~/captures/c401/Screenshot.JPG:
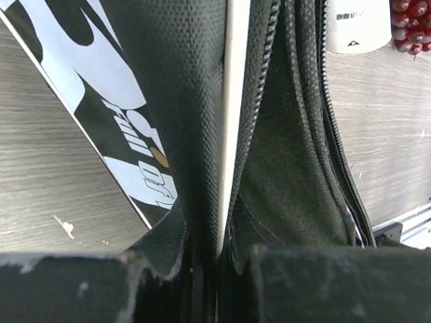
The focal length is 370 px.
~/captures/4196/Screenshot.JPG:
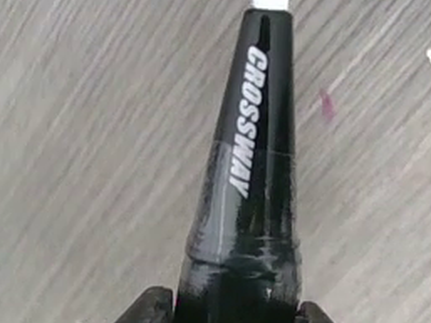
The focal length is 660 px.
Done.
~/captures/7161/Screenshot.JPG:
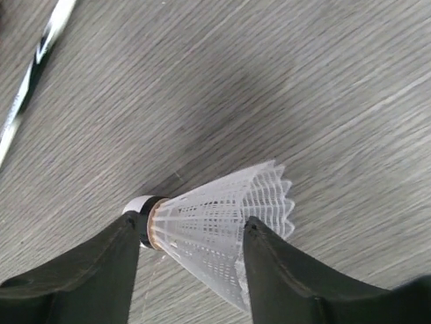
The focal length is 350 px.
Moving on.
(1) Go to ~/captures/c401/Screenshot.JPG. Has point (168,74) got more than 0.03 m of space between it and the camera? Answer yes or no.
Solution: Yes.
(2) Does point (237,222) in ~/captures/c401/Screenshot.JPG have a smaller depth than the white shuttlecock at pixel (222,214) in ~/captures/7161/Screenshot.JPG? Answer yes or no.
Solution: Yes.
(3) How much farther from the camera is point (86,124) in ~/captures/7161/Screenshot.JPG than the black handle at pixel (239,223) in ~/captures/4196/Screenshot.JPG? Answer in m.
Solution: 0.055
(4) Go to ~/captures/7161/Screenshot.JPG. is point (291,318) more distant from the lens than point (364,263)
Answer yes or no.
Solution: No.
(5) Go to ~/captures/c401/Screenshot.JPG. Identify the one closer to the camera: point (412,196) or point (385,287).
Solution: point (385,287)
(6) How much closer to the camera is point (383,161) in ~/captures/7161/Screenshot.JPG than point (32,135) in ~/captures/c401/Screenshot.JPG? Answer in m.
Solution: 0.067
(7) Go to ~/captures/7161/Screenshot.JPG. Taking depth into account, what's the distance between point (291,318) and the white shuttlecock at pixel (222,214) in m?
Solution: 0.071
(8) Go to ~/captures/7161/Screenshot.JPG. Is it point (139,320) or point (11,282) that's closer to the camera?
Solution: point (11,282)
